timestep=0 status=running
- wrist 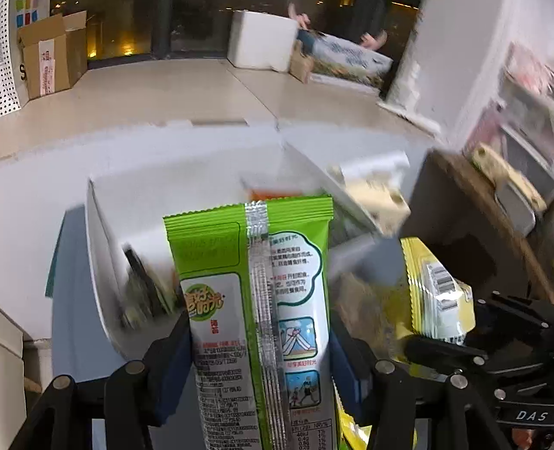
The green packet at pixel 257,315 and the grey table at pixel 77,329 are 27.5 cm apart.
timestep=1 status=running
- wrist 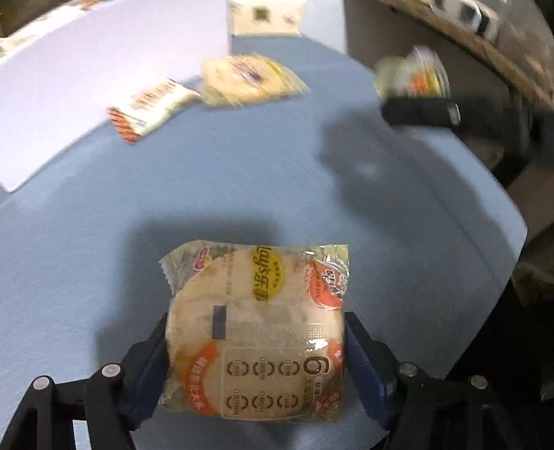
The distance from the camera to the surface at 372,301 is 14.4 cm.
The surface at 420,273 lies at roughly 15.7 cm from the camera.
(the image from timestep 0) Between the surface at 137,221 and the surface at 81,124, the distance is 19.7 cm.
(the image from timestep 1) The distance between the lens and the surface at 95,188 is 16.7 cm.
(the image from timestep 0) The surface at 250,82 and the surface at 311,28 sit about 49.6 cm from each other.
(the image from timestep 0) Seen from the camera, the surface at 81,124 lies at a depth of 31.3 cm.
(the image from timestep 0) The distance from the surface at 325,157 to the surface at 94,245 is 43.4 cm.
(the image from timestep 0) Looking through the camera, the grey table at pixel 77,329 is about 22.9 cm away.
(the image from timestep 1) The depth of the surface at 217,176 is 18.0 cm.
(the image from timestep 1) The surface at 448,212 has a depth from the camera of 18.8 cm.
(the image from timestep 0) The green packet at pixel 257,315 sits 9.8 cm from the camera.
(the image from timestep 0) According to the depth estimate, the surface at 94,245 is 20.4 cm from the camera.
